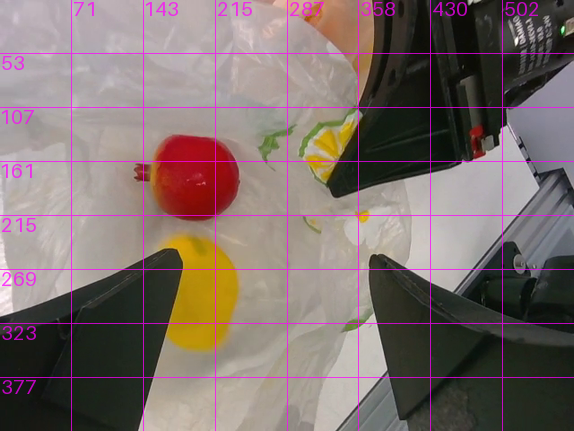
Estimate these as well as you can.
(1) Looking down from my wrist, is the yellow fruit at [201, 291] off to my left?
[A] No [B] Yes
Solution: B
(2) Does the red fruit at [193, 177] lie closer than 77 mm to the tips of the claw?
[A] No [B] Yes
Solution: A
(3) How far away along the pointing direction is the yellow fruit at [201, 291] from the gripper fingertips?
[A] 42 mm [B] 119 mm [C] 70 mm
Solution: C
